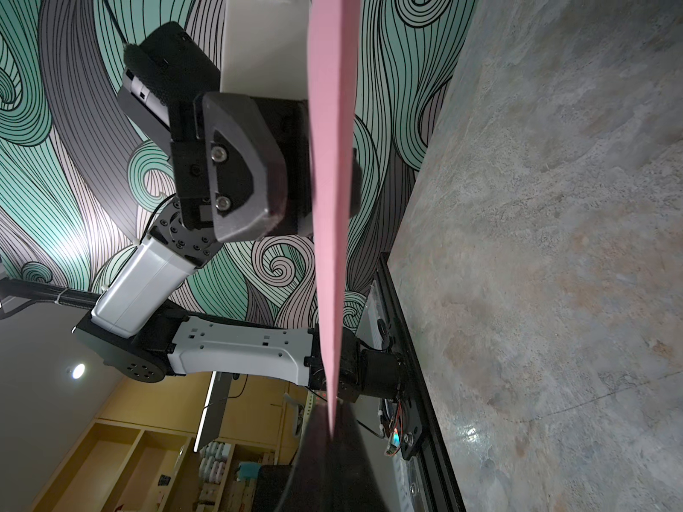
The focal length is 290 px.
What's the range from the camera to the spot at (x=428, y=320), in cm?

Somewhere near 41 centimetres.

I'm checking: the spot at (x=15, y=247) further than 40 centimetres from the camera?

Yes.

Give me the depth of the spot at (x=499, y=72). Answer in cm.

Depth: 35 centimetres.

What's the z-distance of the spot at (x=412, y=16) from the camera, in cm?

51 centimetres or so.

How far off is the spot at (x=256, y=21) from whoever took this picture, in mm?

That's 141 millimetres.

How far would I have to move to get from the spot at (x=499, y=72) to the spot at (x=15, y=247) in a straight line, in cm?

The distance is about 109 centimetres.

